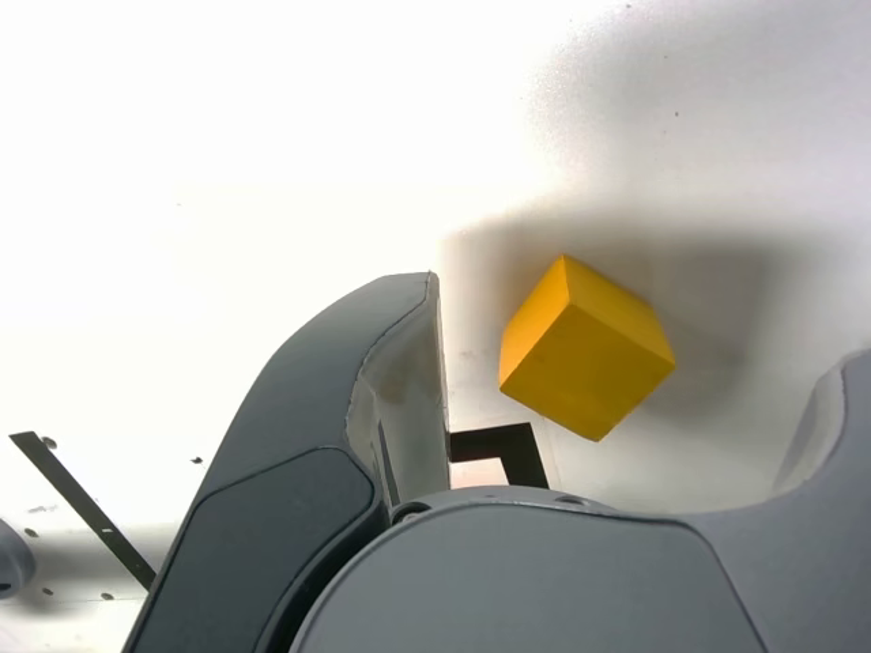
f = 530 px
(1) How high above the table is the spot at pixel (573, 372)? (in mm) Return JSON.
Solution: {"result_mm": 40}
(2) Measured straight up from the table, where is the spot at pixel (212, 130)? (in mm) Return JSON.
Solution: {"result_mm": 0}
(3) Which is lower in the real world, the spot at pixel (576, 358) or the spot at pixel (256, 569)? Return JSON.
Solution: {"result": "spot at pixel (576, 358)"}
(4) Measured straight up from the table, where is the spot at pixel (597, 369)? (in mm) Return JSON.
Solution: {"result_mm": 39}
